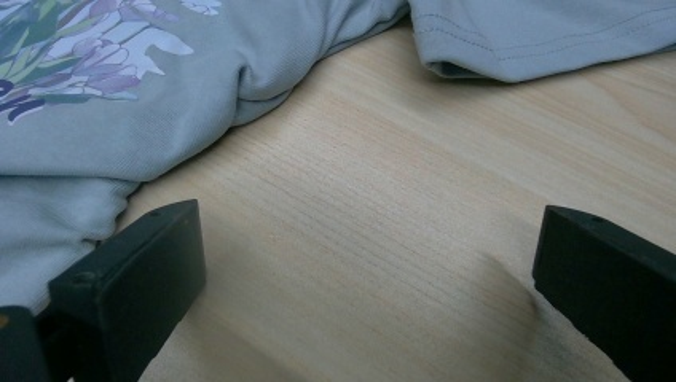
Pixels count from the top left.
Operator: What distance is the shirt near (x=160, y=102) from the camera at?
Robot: 0.116 m
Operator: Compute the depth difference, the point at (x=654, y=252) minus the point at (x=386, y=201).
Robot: -0.048 m
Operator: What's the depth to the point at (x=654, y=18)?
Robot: 0.150 m
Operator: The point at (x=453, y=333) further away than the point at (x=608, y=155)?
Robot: no
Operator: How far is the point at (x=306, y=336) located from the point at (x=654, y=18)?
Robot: 0.193 m
